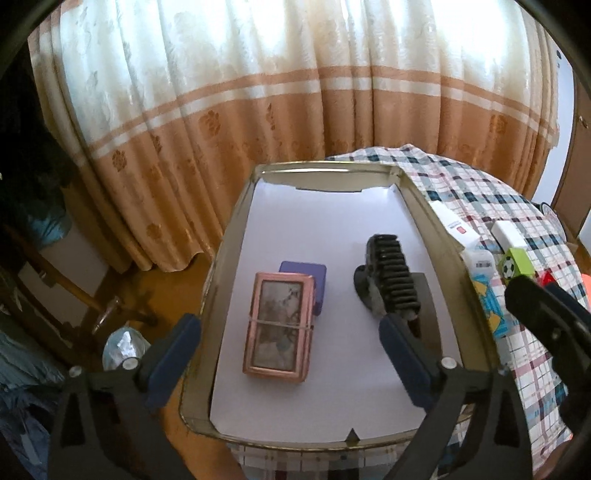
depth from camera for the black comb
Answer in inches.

5.7

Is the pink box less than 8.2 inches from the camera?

yes

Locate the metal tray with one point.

221,266

